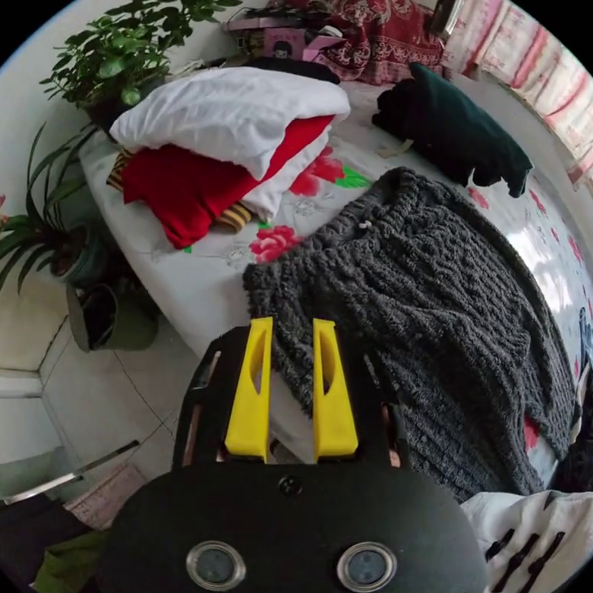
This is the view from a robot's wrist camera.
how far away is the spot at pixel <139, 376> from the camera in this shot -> 112.8 cm
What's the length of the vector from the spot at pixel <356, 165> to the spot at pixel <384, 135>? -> 24.8 cm
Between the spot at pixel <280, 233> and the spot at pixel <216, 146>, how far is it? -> 18.7 cm
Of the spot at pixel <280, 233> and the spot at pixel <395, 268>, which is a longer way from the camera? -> The spot at pixel <280, 233>
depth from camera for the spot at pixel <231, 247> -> 35.7 cm
